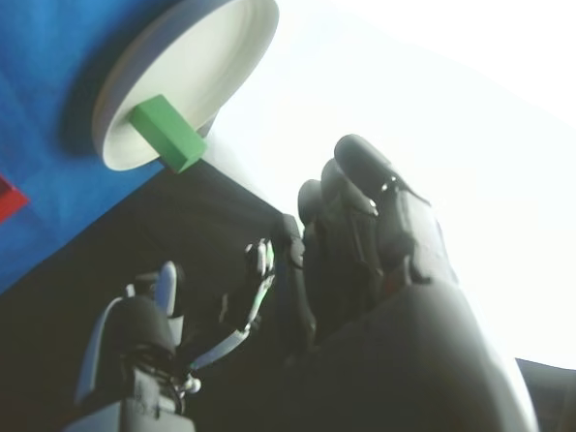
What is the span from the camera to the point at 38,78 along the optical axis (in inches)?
6.83

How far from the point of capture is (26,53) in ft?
0.51

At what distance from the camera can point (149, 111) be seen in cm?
28.4

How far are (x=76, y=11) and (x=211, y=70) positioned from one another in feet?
0.58

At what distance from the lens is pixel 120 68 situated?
198mm

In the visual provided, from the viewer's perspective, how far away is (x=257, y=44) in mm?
307

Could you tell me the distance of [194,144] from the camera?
29.4 cm

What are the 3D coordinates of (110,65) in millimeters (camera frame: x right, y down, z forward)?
(-110, -94, 210)

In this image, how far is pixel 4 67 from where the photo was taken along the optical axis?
15.3cm

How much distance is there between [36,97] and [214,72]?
0.18 metres

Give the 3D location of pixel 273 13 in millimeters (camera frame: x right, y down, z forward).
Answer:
(-11, -165, 268)

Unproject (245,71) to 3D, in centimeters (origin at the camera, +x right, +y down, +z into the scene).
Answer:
(-4.3, -14.9, 34.0)

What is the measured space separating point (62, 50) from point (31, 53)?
1.7 centimetres

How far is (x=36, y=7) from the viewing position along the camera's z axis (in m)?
0.14

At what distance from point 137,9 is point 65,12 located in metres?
0.04

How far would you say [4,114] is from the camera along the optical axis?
0.573ft
